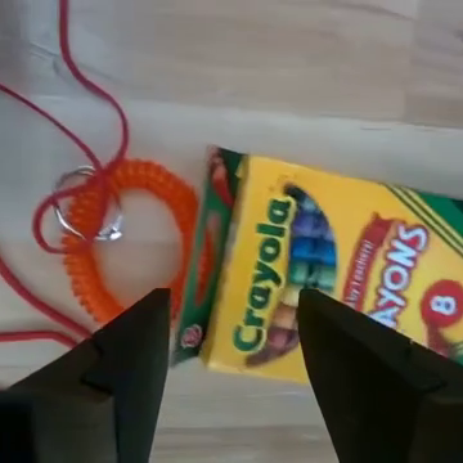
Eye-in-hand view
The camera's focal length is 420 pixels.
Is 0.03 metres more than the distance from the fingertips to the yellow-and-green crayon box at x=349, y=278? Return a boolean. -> false
